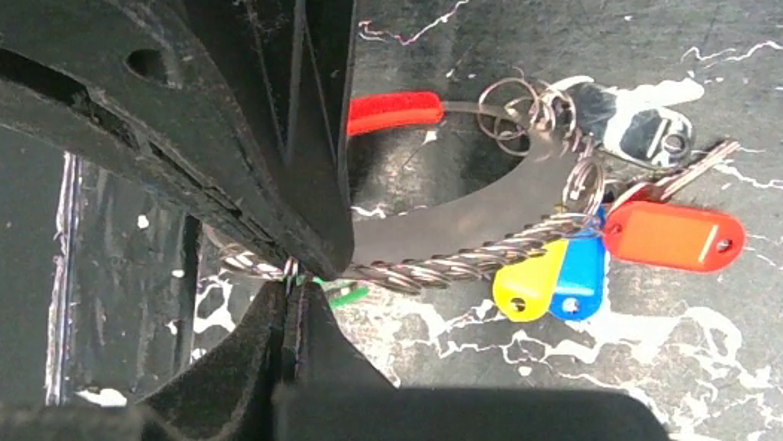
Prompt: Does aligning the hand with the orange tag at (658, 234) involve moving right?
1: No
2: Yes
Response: 2

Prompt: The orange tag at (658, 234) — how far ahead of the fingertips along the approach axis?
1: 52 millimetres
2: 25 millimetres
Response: 1

